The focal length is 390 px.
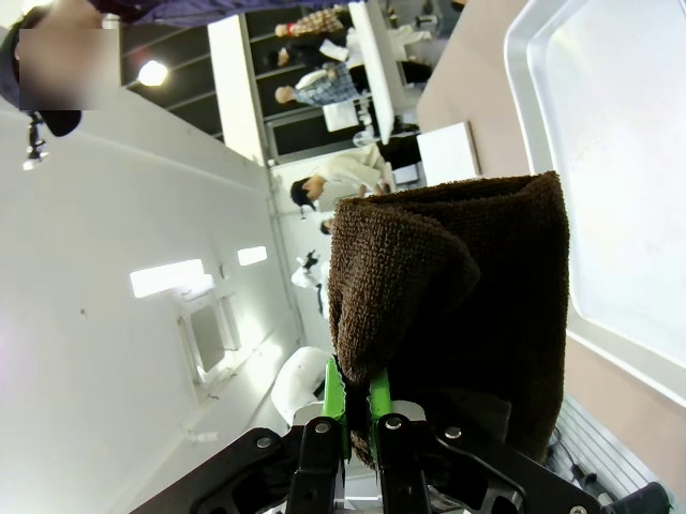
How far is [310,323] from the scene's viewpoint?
5880mm

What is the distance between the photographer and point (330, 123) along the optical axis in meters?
5.319

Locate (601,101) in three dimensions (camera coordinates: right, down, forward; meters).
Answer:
(0.235, -0.148, 0.279)

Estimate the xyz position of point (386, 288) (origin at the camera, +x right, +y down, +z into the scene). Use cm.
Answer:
(1.3, 0.8, 12.1)

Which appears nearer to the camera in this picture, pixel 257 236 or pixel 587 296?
pixel 587 296

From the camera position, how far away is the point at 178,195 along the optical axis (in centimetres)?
322.0

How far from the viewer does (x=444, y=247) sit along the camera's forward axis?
0.383 ft

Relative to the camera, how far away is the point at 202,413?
2752 millimetres

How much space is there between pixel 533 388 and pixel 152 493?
2491mm

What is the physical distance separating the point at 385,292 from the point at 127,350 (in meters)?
2.450

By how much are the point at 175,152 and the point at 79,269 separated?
179.0 centimetres

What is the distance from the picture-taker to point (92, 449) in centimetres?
155.6

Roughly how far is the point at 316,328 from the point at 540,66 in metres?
5.677

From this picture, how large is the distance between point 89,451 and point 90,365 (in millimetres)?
467

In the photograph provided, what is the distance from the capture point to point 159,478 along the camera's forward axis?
1.983 meters

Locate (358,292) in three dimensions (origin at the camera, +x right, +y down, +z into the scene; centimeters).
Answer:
(0.5, 0.9, 12.5)

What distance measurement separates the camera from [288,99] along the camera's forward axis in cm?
435.8

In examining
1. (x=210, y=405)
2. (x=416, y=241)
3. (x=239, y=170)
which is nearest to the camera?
(x=416, y=241)

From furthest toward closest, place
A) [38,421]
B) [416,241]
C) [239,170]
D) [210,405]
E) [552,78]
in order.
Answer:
[239,170]
[210,405]
[38,421]
[552,78]
[416,241]

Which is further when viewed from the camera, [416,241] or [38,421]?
[38,421]

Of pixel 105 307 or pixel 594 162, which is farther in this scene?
pixel 105 307

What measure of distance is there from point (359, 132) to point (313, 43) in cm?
191.6

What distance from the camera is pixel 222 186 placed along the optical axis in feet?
14.194
